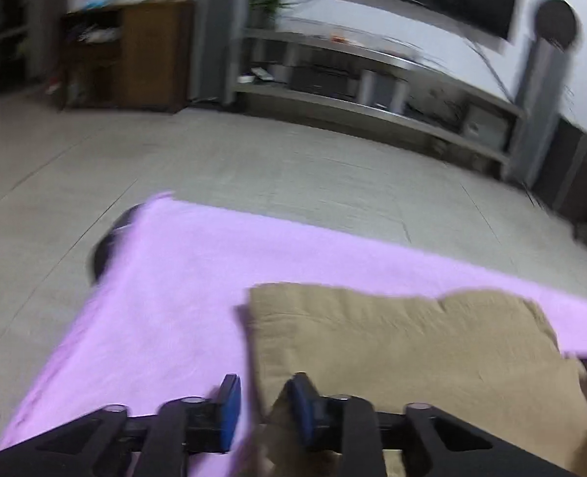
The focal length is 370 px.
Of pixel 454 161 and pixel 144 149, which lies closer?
pixel 144 149

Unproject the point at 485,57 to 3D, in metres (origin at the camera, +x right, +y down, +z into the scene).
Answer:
(1.166, -1.135, 1.793)

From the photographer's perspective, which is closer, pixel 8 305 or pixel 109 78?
pixel 8 305

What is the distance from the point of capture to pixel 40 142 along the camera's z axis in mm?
1383

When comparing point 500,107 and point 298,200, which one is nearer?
point 298,200

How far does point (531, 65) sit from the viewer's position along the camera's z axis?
167.0 centimetres

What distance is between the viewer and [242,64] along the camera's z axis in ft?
6.052

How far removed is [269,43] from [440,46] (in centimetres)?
98.1

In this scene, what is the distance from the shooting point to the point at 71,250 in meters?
0.803

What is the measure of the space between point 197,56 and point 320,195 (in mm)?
1175

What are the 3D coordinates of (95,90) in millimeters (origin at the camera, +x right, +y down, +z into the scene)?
(-1079, -886, 1735)

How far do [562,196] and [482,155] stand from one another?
57.2cm

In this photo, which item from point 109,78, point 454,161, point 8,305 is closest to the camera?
point 8,305

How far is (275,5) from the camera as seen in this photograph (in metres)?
1.711

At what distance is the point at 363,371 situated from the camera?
0.538 ft

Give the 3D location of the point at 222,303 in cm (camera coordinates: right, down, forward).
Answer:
(-3.9, 3.5, 19.3)

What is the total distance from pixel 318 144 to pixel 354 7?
0.900 m

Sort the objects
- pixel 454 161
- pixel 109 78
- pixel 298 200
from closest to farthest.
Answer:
pixel 298 200 → pixel 109 78 → pixel 454 161

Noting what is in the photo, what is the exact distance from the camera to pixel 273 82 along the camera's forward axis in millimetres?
1920

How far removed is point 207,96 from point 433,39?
4.398ft

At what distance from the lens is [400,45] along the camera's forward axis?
1797 mm

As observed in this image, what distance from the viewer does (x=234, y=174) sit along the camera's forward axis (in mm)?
1300

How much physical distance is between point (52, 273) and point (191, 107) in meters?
1.501
